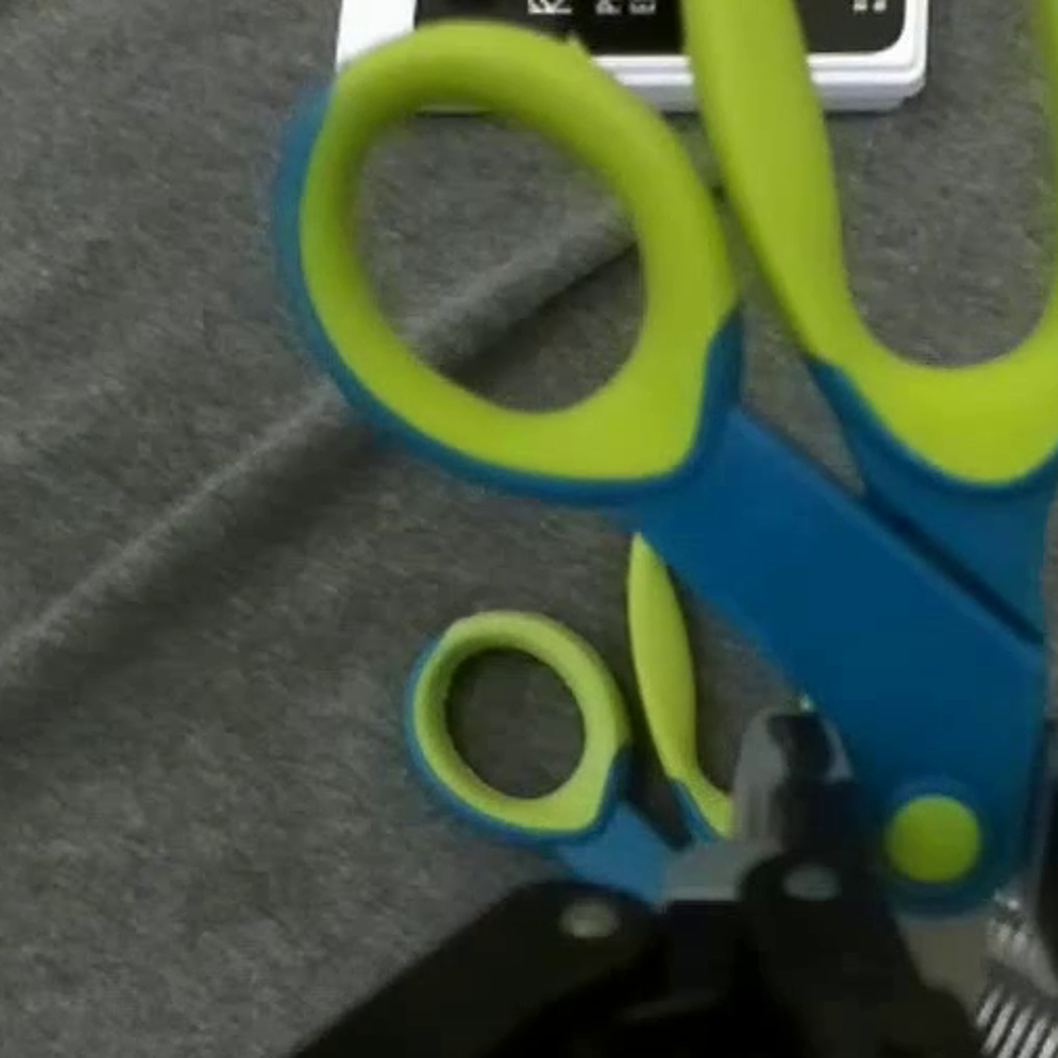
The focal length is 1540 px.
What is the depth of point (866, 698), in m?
0.16
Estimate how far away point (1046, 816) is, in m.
0.16
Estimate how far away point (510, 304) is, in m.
0.31
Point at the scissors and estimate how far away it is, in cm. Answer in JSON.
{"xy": [577, 820], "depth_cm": 28.4}
